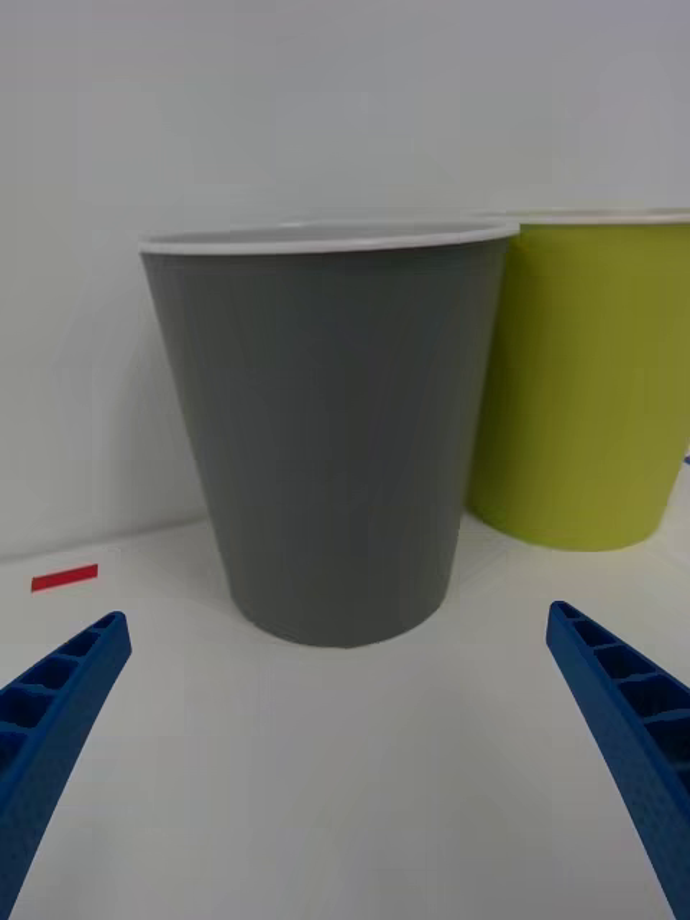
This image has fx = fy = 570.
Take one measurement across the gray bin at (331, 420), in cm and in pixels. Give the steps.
Physical size ~ 29.0 cm
Edge pixels: (328, 230), (334, 644)
Apparent size = sqrt((334 - 328)**2 + (644 - 230)**2) = 414 px
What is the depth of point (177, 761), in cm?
27.2
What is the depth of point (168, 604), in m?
0.380
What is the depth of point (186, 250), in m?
0.236
